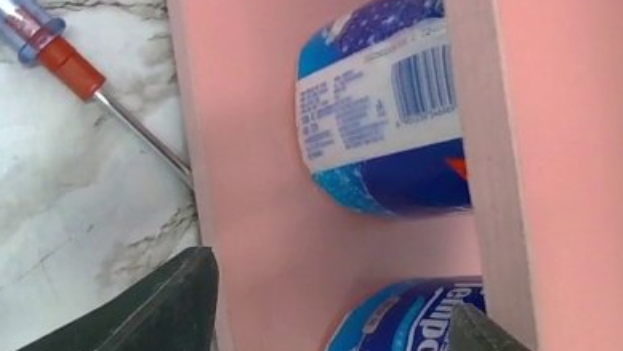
How far off is the marble seen at (0, 209) from whoever took this picture (cm)?
Answer:
Close to 24.9 cm.
Right or left: which way to slide the gripper toward the marble seen at (0, 209)?
Answer:
The answer is left.
